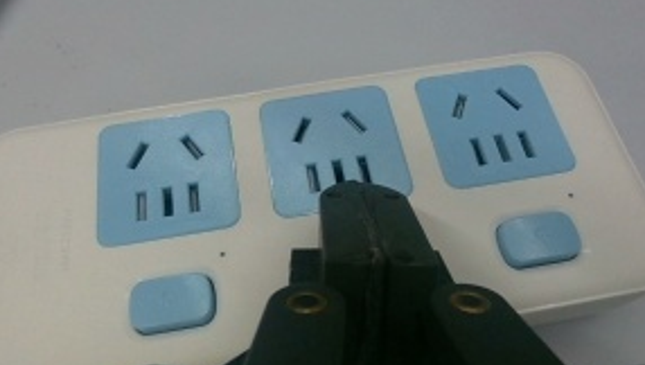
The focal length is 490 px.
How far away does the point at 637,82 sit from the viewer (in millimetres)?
171

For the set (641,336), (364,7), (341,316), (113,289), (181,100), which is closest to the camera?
(341,316)

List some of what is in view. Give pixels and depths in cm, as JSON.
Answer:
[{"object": "power strip", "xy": [289, 221], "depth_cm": 11.4}]

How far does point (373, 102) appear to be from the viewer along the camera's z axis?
0.13 m

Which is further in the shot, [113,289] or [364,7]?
[364,7]

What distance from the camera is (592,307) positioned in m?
0.11

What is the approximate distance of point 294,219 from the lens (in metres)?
0.12

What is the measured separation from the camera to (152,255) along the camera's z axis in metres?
0.11

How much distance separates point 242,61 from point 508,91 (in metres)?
0.09

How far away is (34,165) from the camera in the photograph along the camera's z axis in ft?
0.40

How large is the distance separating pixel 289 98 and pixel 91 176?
54 millimetres

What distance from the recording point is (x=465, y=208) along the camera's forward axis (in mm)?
116

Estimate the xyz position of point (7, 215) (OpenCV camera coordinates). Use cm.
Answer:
(-7.6, 0.8, 11.7)

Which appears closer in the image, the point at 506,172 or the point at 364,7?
the point at 506,172

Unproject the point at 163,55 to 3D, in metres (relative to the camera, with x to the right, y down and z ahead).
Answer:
(-0.058, -0.046, 0.178)

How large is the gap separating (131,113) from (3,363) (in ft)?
0.22

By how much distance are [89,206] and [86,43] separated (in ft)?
0.30

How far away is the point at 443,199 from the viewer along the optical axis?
11.7cm
